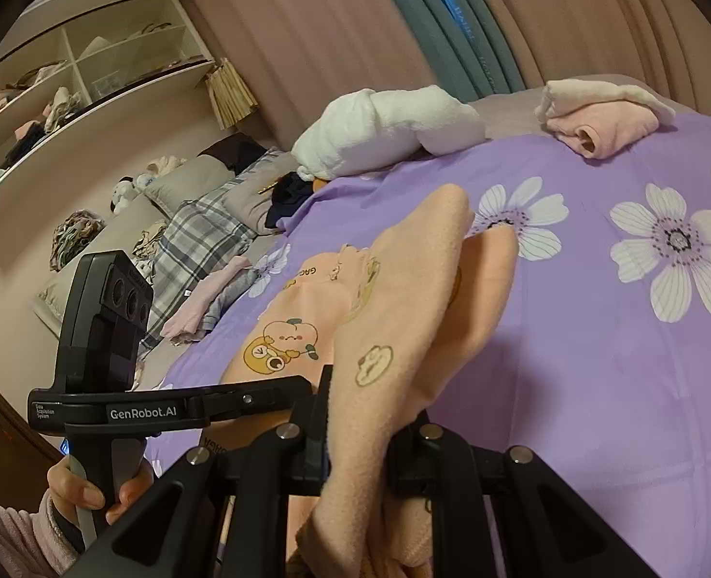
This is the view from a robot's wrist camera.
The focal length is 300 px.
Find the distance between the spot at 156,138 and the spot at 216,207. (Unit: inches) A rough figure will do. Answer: 32 inches
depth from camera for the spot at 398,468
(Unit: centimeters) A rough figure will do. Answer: 7 centimeters
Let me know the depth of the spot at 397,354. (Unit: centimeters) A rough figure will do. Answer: 8 centimeters
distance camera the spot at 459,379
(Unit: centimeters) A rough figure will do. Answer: 26 centimeters
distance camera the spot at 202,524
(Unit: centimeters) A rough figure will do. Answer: 5 centimeters
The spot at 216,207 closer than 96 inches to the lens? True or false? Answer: true
